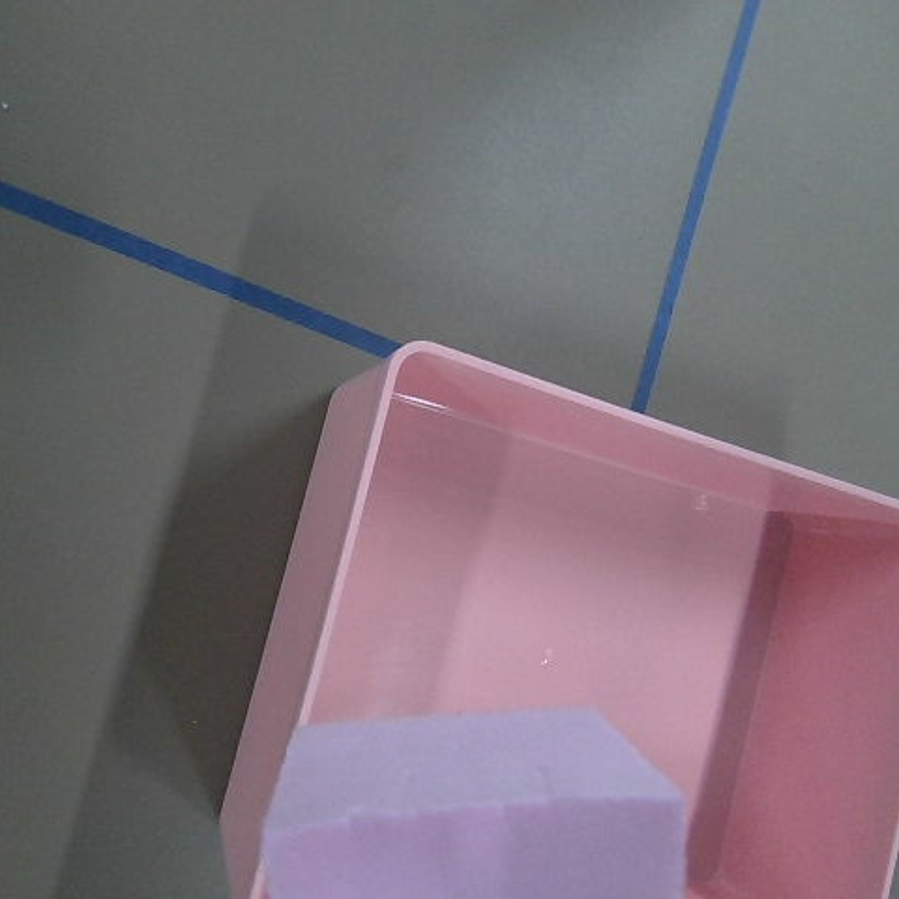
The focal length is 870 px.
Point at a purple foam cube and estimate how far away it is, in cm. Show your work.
Location: (504, 804)
Edges: (272, 804), (682, 804)
Size in pixels = 682 - 272 = 410 px
Physical size ≈ 6.2 cm
Distance from the camera = focal length × physical size / size in pixels = 870 × 6.2 / 410 = 13.2 cm
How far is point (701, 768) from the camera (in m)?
0.51
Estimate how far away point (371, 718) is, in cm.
43.5
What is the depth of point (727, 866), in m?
0.52
